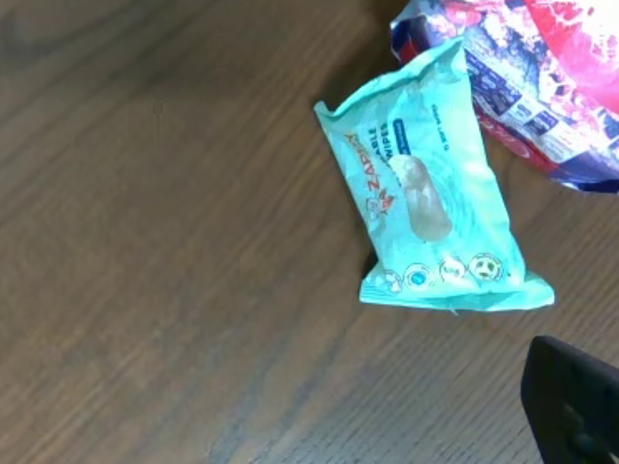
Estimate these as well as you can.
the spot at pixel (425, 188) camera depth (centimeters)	25.4
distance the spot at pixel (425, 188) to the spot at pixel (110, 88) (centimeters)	18.2
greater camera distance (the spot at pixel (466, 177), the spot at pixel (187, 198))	spot at pixel (187, 198)
